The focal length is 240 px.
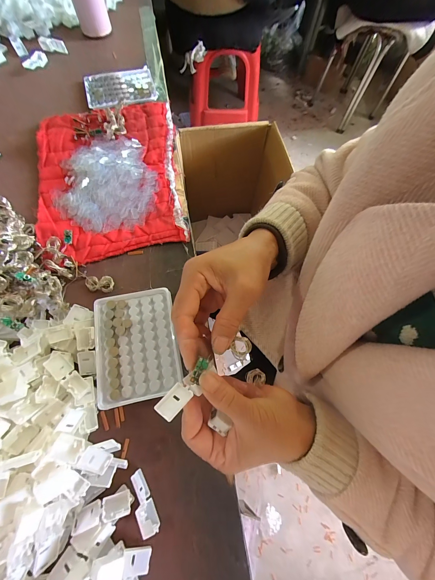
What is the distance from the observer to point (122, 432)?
281 millimetres

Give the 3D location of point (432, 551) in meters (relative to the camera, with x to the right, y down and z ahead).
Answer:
(0.185, 0.224, 0.208)

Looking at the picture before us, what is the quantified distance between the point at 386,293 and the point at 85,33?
83.0cm

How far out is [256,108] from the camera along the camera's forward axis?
1.44 metres

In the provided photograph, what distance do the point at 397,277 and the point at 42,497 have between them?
1.106 ft

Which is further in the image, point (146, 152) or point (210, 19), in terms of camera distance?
point (210, 19)

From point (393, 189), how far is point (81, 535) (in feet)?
1.34

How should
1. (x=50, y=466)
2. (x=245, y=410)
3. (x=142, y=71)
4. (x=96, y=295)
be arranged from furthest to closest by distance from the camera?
(x=142, y=71) → (x=96, y=295) → (x=50, y=466) → (x=245, y=410)

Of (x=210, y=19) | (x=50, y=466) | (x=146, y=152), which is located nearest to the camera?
(x=50, y=466)

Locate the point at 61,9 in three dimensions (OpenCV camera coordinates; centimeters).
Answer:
(-36.3, -65.1, 56.6)

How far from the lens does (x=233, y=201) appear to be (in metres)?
1.09

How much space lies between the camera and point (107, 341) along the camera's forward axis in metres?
0.29

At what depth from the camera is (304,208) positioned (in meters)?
0.28

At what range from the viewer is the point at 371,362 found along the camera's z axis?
20.0 centimetres

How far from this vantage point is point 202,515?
0.838 feet

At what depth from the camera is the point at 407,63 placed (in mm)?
1283

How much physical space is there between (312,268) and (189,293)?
124 millimetres

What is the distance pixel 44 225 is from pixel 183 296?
0.972ft

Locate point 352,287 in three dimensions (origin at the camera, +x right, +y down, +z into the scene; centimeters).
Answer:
(10.3, -0.2, 18.5)

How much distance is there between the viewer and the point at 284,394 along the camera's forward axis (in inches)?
9.39

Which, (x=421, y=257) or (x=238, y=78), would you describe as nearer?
(x=421, y=257)

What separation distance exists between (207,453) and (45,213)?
395 mm

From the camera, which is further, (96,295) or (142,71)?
(142,71)
